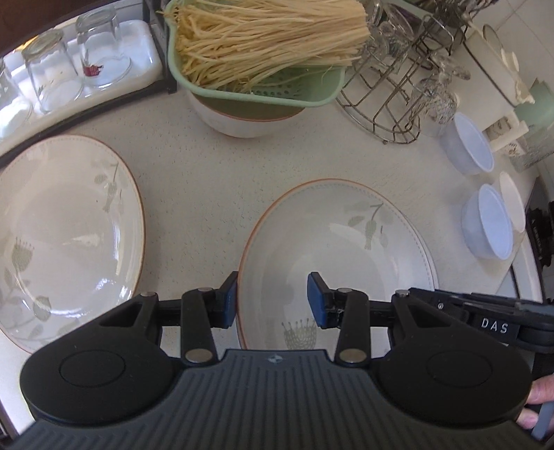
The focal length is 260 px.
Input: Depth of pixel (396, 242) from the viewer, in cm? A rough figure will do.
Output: 22 centimeters
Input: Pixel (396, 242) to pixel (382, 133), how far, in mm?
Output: 172 millimeters
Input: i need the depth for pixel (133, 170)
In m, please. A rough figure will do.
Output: 0.21 meters
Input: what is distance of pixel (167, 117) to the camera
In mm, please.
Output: 233 millimeters
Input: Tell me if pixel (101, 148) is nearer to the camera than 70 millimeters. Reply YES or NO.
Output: NO
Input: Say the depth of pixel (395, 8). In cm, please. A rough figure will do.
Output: 23 centimeters
